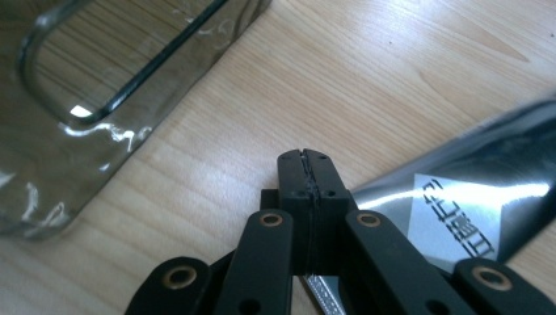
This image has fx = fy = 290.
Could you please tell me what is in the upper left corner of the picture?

A clear plastic bag with a handle

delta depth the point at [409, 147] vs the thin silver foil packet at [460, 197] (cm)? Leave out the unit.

3.2

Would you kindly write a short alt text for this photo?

A black gripper reaches over a wooden surface with a shiny silver packet and a clear plastic bag.

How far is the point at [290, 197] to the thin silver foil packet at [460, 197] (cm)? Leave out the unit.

6.6

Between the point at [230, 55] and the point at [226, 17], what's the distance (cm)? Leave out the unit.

2.4

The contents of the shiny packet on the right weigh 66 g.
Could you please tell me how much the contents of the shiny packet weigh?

66 g

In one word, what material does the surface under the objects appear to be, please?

Wood

